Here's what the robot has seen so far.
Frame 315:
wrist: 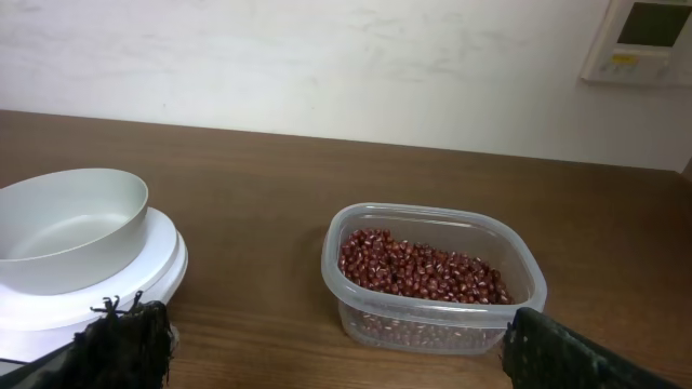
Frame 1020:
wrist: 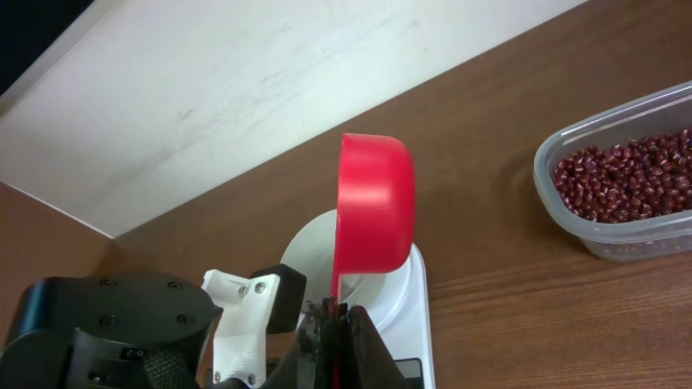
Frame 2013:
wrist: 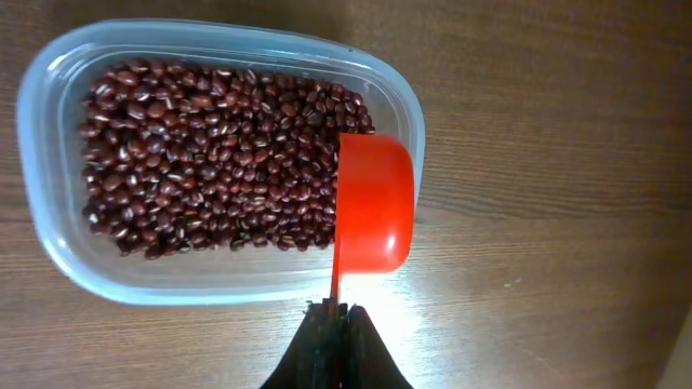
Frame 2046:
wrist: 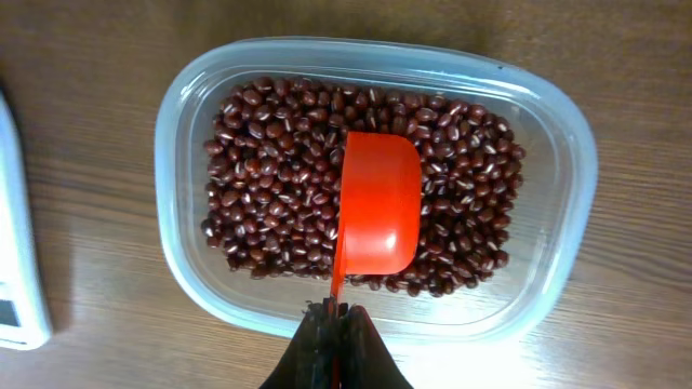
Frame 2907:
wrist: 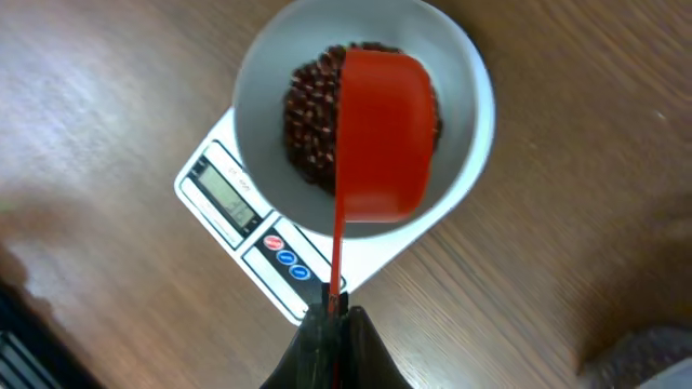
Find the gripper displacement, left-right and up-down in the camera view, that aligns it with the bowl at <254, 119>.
The offset is 4.8 cm to the left and 3.0 cm up.
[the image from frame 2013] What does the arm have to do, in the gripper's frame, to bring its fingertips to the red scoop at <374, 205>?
About 0.9 cm to the right, 2.6 cm up and 1.9 cm forward.
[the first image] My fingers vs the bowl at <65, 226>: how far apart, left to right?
Maybe 24.8 cm to the left.
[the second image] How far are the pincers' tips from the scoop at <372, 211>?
Estimated at 3.4 cm.
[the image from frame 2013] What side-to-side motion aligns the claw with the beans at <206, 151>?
Estimate: 6.7 cm to the left.
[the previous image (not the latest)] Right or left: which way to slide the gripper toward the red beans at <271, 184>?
Left, no doubt.
